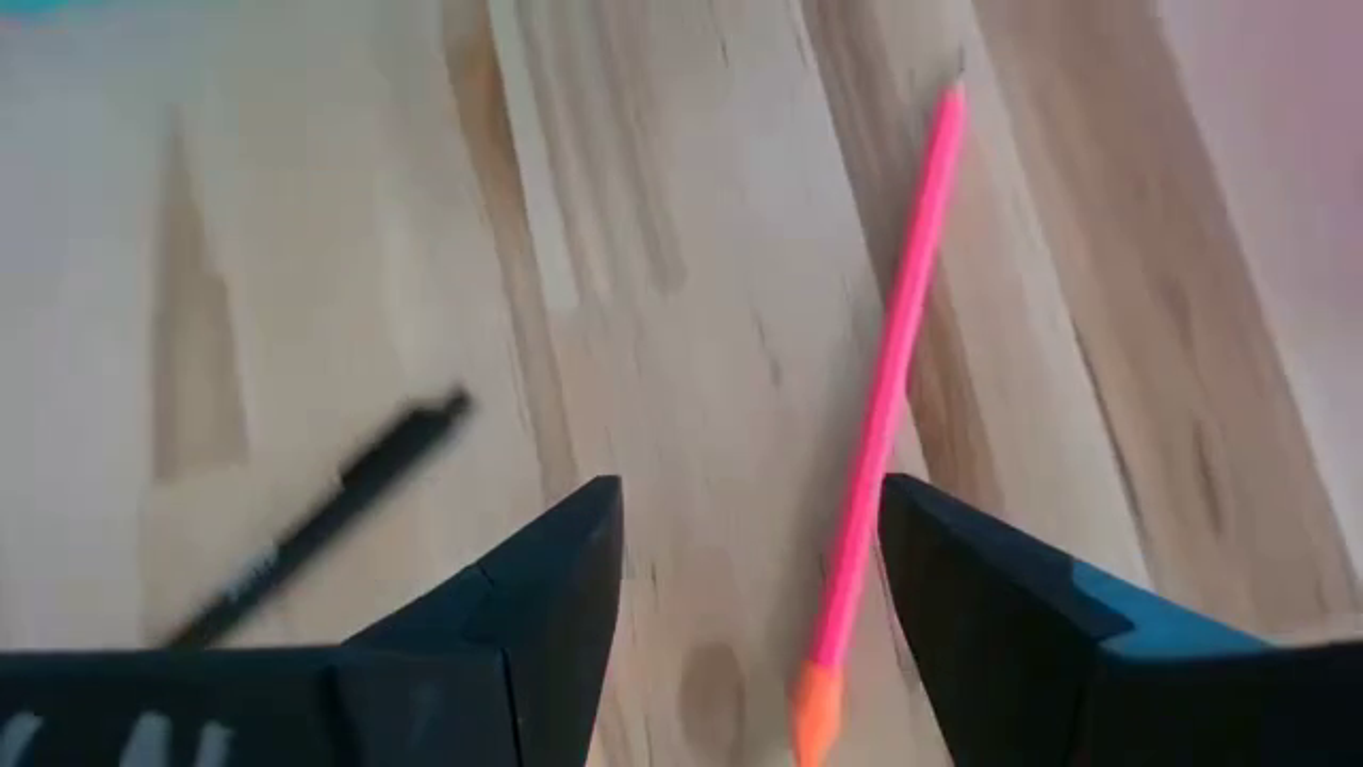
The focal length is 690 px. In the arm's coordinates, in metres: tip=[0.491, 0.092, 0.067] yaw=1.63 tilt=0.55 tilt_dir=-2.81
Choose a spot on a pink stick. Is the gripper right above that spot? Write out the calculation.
Pink stick: at (884, 405)
Where the gripper would land: (780, 502)
Gap right in the image ≈ 0.026 m
Gap up in the image ≈ 0.024 m
Image right, in the arm's axes = (cos(yaw), sin(yaw)) = (cos(1.63), sin(1.63)) = (-0.059, 0.998)
Image up, in the arm's axes = (-sin(yaw), cos(yaw)) = (-0.998, -0.059)
Move = gap right × image right + gap up × image up = 0.026 × (-0.059, 0.998) + 0.024 × (-0.998, -0.059) = (-0.025, 0.025) m
Target = tip + move = (0.491, 0.092) + (-0.025, 0.025) = (0.466, 0.117) m
Length of the move = √((-0.025)² + 0.025²) = 0.035 m
Lined up (within 0.02 m)? 0.035 ≥ 0.02, so no
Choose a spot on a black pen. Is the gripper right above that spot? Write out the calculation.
Black pen: at (320, 523)
Where the gripper would land: (780, 502)
Gap right in the image ≈ -0.126 m
Gap up in the image ≈ -0.006 m
Image right, in the arm's axes = (cos(yaw), sin(yaw)) = (cos(1.63), sin(1.63)) = (-0.059, 0.998)
Image up, in the arm's axes = (-sin(yaw), cos(yaw)) = (-0.998, -0.059)
Move = gap right × image right + gap up × image up = -0.126 × (-0.059, 0.998) + (-0.006) × (-0.998, -0.059) = (0.013, -0.125) m
Target = tip + move = (0.491, 0.092) + (0.013, -0.125) = (0.504, -0.033) m
Length of the move = √(0.013² + (-0.125)²) = 0.126 m
Lined up (within 0.02 m)? 0.126 ≥ 0.02, so no
